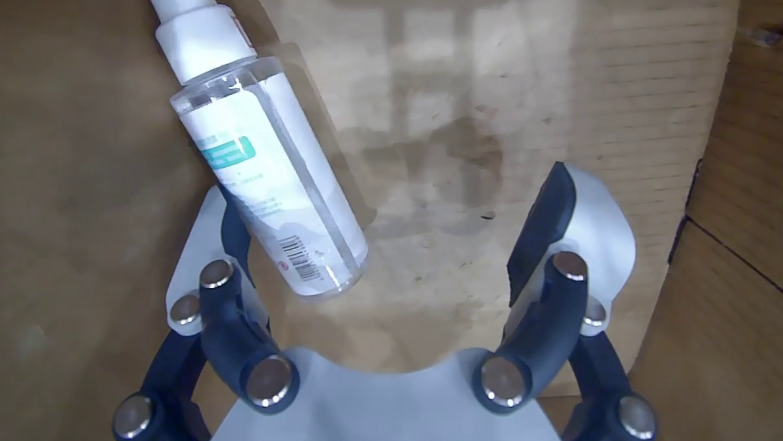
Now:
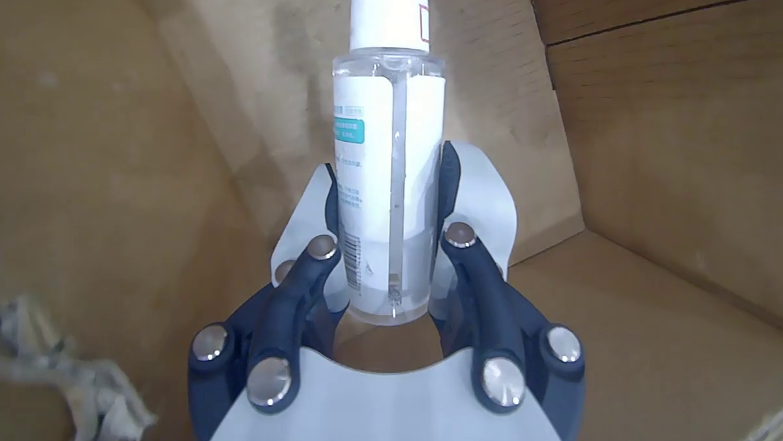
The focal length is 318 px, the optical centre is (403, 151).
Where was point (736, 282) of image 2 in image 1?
out of view
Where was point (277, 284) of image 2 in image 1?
on the gripper
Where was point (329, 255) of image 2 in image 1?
on the gripper
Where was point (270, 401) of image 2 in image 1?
on the gripper
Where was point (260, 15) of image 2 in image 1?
[335, 99]
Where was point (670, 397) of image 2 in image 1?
out of view
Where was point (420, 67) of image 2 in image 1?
moved
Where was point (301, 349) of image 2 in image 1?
on the gripper
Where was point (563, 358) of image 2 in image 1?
on the gripper
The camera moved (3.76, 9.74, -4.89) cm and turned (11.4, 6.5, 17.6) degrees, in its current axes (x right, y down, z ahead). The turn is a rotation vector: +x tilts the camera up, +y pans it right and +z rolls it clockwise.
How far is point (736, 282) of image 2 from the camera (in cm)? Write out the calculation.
Same point in image 1: out of view, so can't triangulate
Estimated depth ≈ 14.6 cm
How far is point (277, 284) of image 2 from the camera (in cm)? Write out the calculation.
Same point in image 1: it moves with the camera, so can't triangulate
Estimated depth ≈ 7.9 cm
